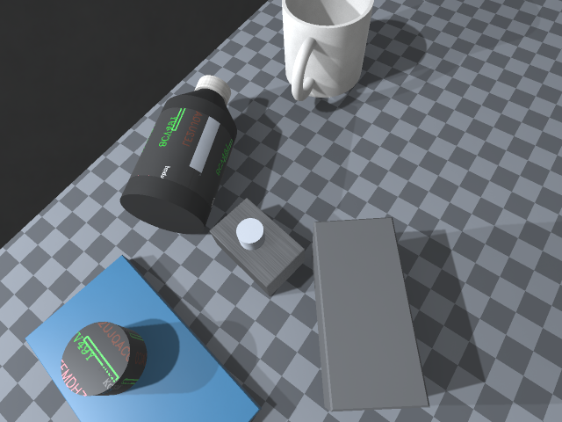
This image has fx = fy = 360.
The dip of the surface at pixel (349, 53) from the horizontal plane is 90°.
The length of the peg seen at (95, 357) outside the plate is 1 in.
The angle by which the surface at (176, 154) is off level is 15°.
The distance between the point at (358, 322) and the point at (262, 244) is 4 in.
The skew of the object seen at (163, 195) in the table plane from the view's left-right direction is 77°.
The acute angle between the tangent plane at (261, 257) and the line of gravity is 90°.
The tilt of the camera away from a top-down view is 27°.
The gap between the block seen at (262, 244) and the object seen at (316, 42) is 4 in.
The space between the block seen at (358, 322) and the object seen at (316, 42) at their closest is 5 in.
